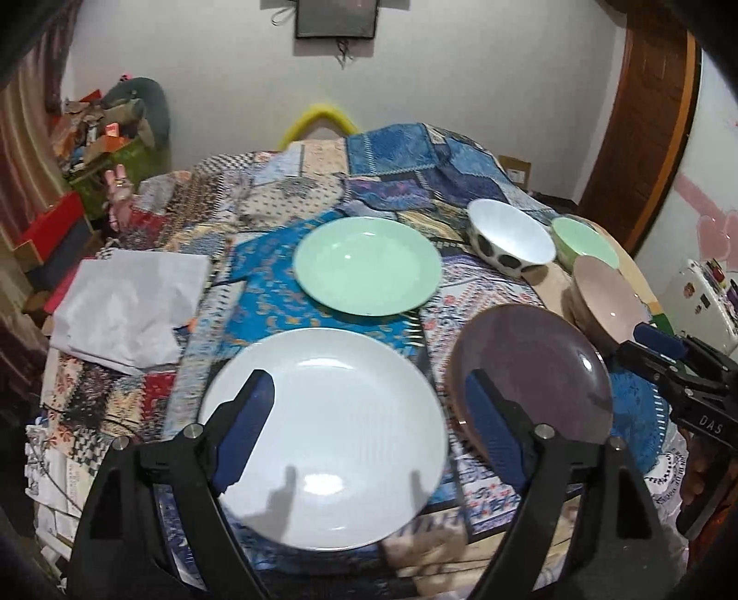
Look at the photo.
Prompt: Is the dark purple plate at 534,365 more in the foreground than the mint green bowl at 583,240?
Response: yes

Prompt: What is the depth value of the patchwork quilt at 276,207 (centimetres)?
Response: 56.1 centimeters

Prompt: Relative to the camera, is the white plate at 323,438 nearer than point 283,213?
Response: yes

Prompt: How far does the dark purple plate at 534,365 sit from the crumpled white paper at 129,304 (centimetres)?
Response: 70.7 centimeters

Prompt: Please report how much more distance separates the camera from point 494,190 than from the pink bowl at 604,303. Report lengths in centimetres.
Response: 29.4 centimeters

